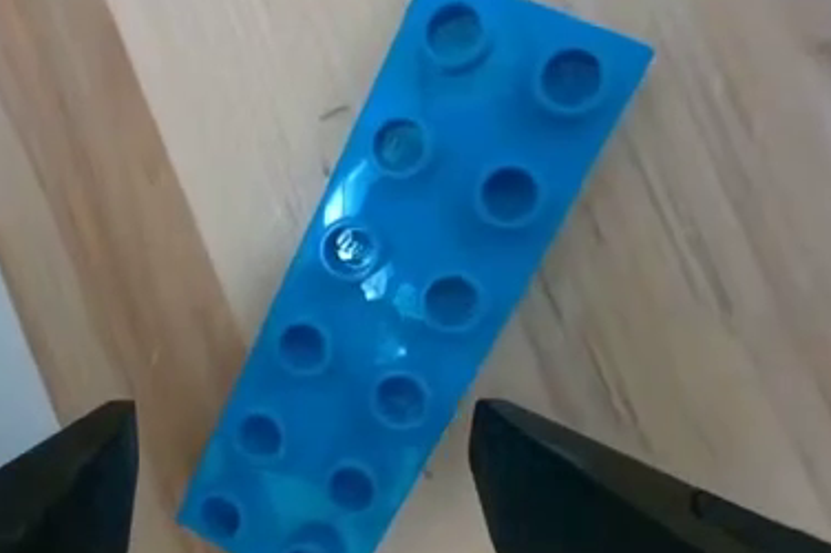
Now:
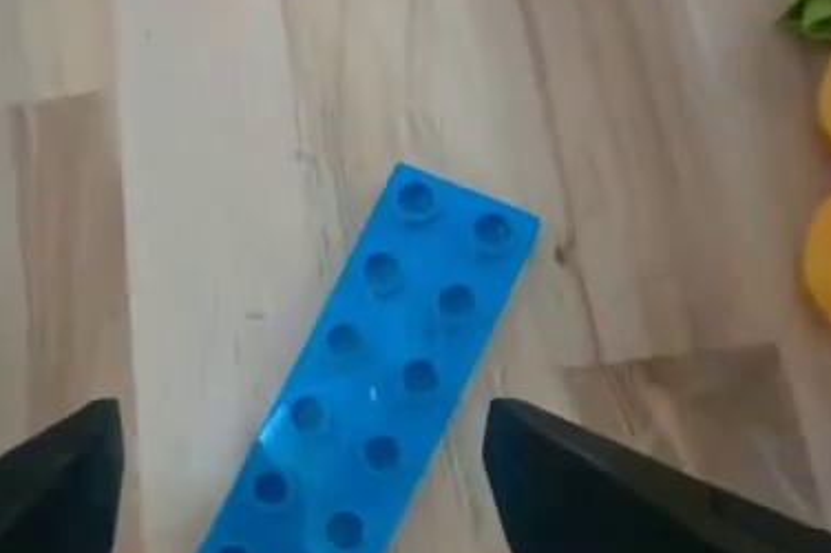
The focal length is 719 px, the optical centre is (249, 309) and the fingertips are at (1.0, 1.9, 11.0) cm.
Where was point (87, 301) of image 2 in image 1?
[110, 164]
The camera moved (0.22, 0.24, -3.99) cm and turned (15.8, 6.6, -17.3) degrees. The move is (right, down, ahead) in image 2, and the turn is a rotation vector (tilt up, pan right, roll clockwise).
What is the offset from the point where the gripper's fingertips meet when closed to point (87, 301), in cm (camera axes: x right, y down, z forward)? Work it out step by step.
Same point in image 1: (110, 164)
Lens distortion: small
Without the rotation = (110, 164) rotated by (-15.8, -6.6, 17.3) degrees = (47, 313)
Shift in x = 47 - 87 = -40 px
Pixels from centre = 47 - 249 = -202 px
Depth = (focal length × move right - pixels from centre × move ahead) / shift = (719 × 0.22 - (-202) × (-3.99)) / (-40) = (158.18 - 805.98) / (-40) = -647.8 / (-40) = 16.2 cm
Right of the camera = (x - centre x) × depth / focal length = (87 - 249) × 16.2 / 719 = -3.7 cm
Down from the camera = (y - centre y) × depth / focal length = (301 - 309) × 16.2 / 719 = -0.2 cm
Offset = (right, down, depth) - fingertips = (-3.7, -0.2, 16.2) - (1.0, 1.9, 11.0) = (-4.7, -2.1, 5.2) cm
Between the fingers? no
